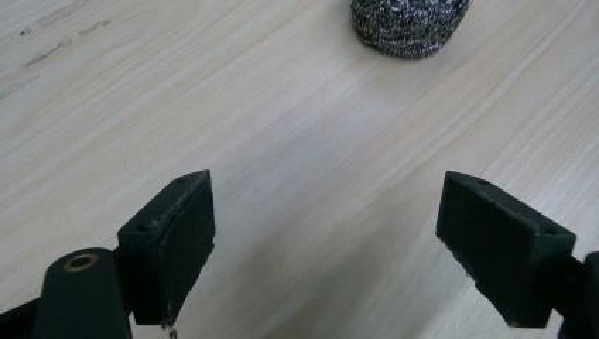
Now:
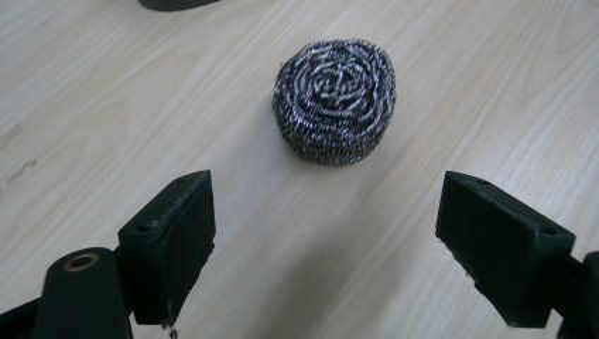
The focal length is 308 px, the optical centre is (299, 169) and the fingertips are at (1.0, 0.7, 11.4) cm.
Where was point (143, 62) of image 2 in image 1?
out of view
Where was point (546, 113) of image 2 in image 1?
out of view
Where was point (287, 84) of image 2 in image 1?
out of view
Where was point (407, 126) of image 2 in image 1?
[474, 37]
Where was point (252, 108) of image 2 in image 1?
[327, 2]
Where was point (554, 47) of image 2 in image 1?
out of view
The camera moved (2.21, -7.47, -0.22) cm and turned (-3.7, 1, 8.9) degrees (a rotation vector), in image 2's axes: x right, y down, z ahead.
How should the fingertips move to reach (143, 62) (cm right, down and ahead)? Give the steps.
Match in image 1: out of view, so can't triangulate
Depth ≈ 19.2 cm
Right of the camera = (x - centre x) × depth / focal length = (143 - 299) × 19.2 / 308 = -9.7 cm
Down from the camera = (y - centre y) × depth / focal length = (62 - 169) × 19.2 / 308 = -6.7 cm
From the fingertips = (right, down, depth) - fingertips = (-9.7, -6.7, 19.2) - (1.0, 0.7, 11.4) = (-10.7, -7.4, 7.8) cm
Between the fingers? no
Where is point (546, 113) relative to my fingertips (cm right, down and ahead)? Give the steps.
Match in image 1: out of view, so can't triangulate
Depth ≈ 16.5 cm
Right of the camera ≈ 13.4 cm
Down from the camera ≈ -3.0 cm
From the fingertips = (right, down, depth) - fingertips = (13.4, -3.0, 16.5) - (1.0, 0.7, 11.4) = (12.4, -3.7, 5.1) cm
Between the fingers? no
